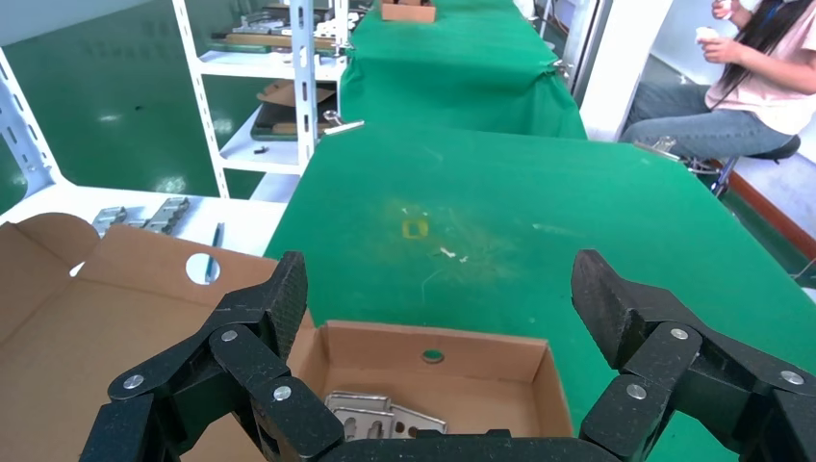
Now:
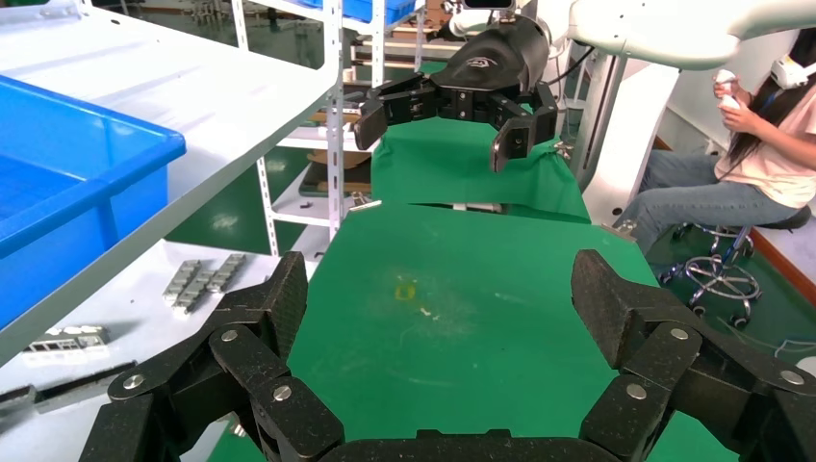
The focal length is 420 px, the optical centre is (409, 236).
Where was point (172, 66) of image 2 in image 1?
out of view
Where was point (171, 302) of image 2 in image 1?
hidden
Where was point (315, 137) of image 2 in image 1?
[267, 64]
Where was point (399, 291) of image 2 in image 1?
[407, 227]
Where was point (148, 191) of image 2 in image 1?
out of view
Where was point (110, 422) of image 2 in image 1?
on the gripper
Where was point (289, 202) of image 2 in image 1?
[240, 147]
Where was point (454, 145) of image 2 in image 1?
[438, 66]
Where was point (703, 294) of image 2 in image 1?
hidden
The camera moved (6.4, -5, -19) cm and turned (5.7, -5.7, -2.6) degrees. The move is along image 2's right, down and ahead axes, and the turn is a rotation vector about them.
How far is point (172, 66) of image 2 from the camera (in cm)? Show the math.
Match in image 1: out of view, so can't triangulate
Depth by eye ≈ 60.8 cm
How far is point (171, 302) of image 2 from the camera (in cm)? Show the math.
Match in image 1: hidden, so can't triangulate
Depth by eye ≈ 76.9 cm
